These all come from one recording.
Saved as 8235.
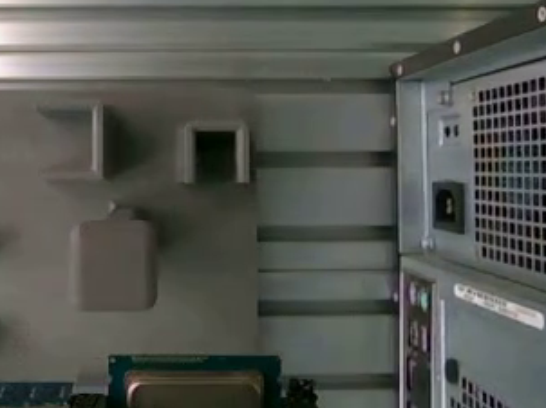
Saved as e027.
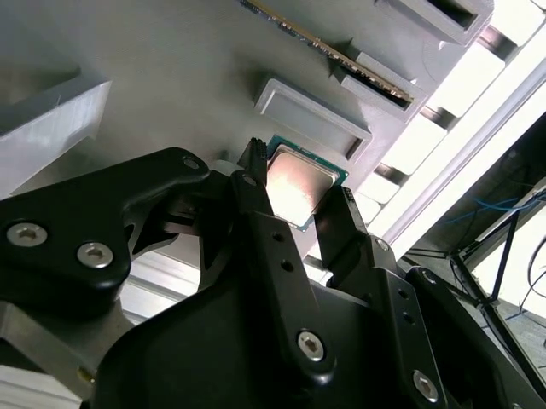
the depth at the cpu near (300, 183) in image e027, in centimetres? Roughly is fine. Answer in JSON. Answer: {"result_cm": 15}
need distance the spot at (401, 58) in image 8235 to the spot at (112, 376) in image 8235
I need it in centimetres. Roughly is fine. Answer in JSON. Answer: {"result_cm": 29}
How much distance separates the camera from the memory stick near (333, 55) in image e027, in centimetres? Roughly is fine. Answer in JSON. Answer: {"result_cm": 14}
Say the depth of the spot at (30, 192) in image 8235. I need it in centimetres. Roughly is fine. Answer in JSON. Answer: {"result_cm": 36}
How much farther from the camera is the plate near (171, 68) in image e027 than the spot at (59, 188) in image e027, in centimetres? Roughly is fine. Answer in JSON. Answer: {"result_cm": 9}
